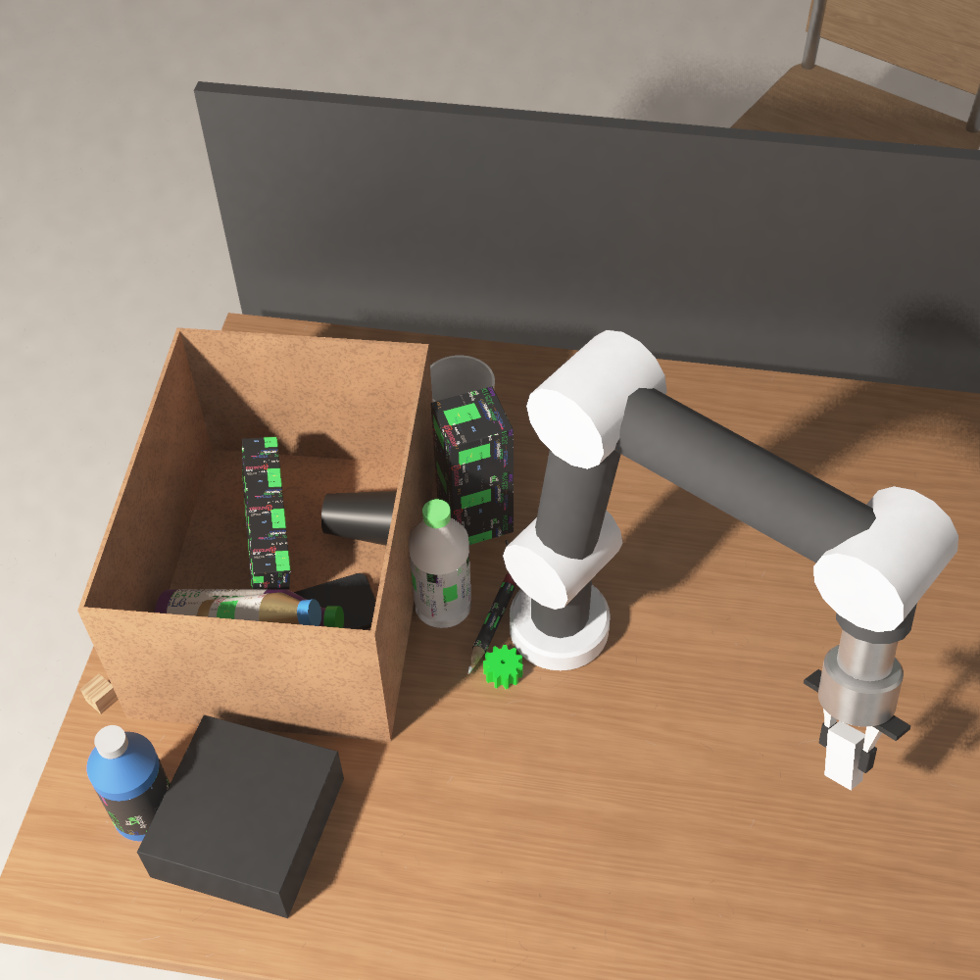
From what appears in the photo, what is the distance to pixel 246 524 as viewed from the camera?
1.632 m

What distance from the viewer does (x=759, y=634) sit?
1.570m

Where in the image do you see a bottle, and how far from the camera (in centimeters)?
(127,779), 133.1 centimeters

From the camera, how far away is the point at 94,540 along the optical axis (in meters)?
2.714

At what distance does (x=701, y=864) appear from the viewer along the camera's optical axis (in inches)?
55.00

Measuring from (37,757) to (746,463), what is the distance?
5.540 feet

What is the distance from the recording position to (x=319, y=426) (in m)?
1.695

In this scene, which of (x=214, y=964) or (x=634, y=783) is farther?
(x=634, y=783)

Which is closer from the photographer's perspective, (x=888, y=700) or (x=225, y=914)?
(x=888, y=700)

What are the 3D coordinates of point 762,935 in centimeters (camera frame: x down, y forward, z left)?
(44.7, 135.0, -27.4)

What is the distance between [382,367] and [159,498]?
0.988 feet

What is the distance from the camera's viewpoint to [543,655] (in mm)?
1520

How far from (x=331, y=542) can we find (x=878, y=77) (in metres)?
2.635

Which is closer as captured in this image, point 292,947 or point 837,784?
point 292,947

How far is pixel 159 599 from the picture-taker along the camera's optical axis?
152.9 cm

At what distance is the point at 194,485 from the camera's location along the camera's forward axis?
1688 millimetres

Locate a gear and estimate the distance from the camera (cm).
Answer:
(503,666), 152.2 cm

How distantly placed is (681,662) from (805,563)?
21.4 cm

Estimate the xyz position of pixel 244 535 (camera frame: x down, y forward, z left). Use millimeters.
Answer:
(56, 1666, 304)
